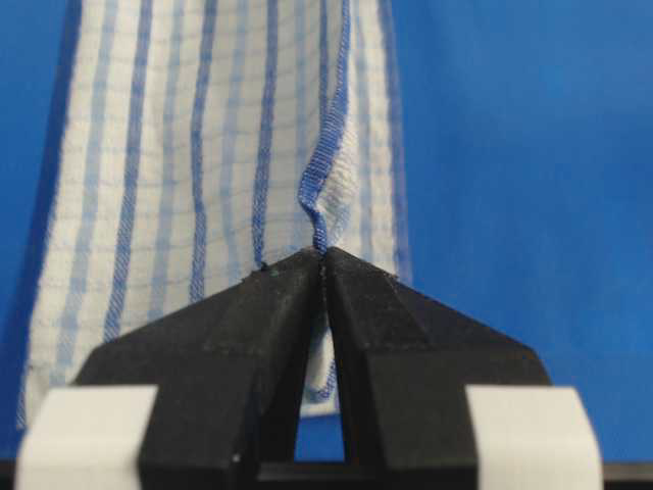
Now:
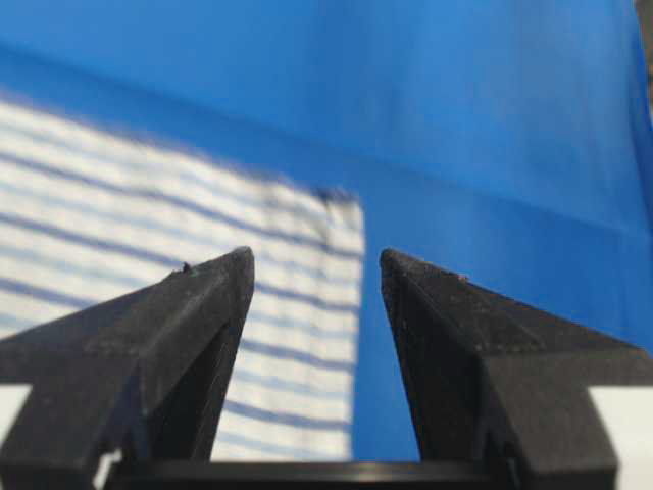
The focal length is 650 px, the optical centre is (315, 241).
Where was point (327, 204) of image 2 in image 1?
out of view
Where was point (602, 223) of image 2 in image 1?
out of view
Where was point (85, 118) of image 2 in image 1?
out of view
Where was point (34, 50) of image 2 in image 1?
out of view
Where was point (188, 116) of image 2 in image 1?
out of view
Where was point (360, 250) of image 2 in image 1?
out of view
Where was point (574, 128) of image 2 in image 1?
out of view
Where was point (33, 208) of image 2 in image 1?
out of view
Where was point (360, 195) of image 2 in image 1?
out of view
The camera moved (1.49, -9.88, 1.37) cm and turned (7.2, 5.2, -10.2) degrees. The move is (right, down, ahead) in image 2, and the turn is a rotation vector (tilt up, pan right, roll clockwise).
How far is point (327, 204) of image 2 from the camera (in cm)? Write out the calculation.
Match in image 1: out of view, so can't triangulate
Depth ≈ 31.1 cm
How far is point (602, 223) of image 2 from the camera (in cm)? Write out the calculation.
Match in image 1: out of view, so can't triangulate
Depth ≈ 38.9 cm
